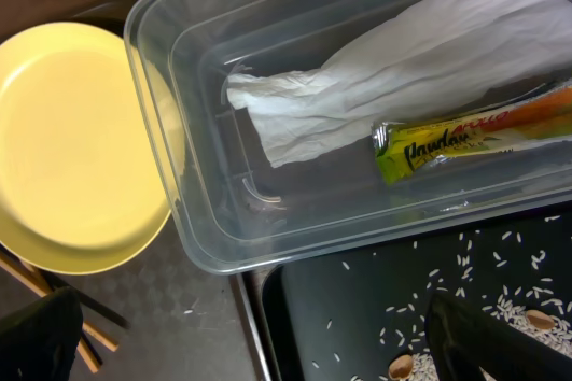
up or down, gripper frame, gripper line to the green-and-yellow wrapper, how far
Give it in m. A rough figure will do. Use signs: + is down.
-0.02

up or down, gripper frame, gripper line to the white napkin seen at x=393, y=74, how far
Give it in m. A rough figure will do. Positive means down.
-0.05

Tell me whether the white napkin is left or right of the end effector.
right

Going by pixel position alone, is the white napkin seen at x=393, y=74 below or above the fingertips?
above

